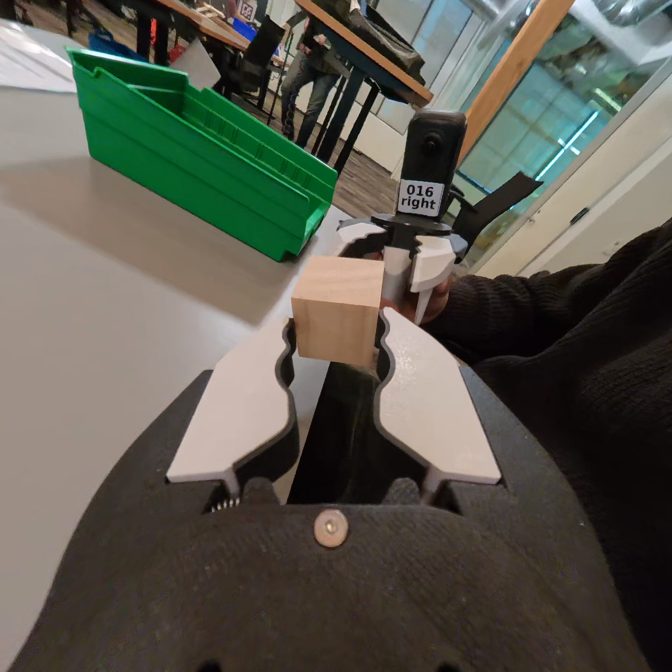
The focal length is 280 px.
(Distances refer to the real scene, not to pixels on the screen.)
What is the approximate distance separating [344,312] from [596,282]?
0.349m

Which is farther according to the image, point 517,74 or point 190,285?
point 517,74

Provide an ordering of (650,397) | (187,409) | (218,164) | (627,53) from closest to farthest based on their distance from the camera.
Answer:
(187,409), (650,397), (218,164), (627,53)

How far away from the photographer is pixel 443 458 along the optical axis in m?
0.065

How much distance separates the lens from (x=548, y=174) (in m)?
4.271

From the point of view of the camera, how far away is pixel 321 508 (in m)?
0.052

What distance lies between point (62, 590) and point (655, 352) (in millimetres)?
334

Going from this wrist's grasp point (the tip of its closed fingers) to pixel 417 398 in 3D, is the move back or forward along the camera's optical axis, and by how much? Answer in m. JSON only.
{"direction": "back", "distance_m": 0.064}

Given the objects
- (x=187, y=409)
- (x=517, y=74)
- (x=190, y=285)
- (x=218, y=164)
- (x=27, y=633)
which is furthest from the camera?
(x=517, y=74)

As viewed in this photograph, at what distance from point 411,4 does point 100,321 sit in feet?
23.587

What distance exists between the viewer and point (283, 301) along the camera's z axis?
34.8 centimetres

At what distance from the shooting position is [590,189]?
2616mm

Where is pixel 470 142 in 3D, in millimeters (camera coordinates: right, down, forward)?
(1153, -1664, 2421)

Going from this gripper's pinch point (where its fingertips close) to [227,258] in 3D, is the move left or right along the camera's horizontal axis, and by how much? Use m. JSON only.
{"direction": "left", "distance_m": 0.134}

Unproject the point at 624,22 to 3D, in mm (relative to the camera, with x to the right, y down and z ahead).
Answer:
(2623, -2846, 2560)

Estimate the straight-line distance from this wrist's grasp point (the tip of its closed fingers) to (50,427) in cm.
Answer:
17.6

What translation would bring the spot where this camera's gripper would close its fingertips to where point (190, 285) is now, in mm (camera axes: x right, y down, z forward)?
(-149, -43, 147)

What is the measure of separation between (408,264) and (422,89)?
1623 mm

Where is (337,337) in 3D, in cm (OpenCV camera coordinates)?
(0.1, 0.1, 13.2)

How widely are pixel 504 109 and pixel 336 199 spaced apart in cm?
382.9

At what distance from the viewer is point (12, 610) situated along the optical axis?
0.117m

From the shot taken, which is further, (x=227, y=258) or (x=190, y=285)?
(x=227, y=258)

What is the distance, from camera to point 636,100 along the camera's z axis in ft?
8.635

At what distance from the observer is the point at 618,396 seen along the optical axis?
0.213 meters

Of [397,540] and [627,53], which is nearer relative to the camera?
[397,540]

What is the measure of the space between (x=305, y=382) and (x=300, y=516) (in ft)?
0.748

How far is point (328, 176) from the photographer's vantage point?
1.627 feet
